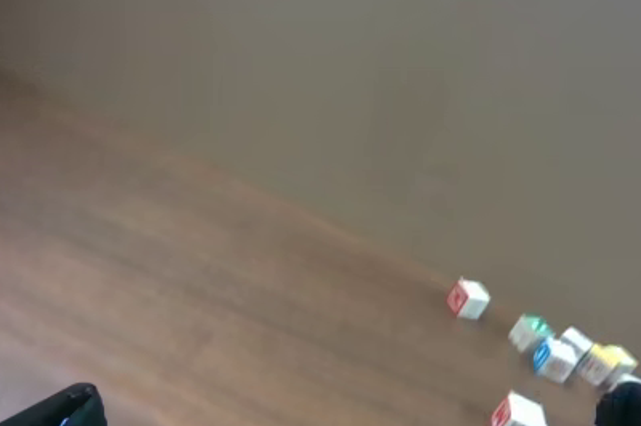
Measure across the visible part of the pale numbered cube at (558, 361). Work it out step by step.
Physical span ≈ 4.1 cm
Edge pixels: (536, 352), (574, 368)
Span in pixels = √((574 − 536)² + (368 − 352)²) = 41 px
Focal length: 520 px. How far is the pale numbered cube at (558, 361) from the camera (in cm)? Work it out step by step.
Distance = focal length × physical span / span in pixels = 520 × 4.1 / 41 = 52.0 cm
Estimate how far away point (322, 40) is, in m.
0.579
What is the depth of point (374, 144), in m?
0.614
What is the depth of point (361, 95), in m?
0.595
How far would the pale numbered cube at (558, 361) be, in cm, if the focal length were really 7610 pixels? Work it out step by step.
Distance = focal length × physical span / span in pixels = 7610 × 4.1 / 41 = 761.0 cm
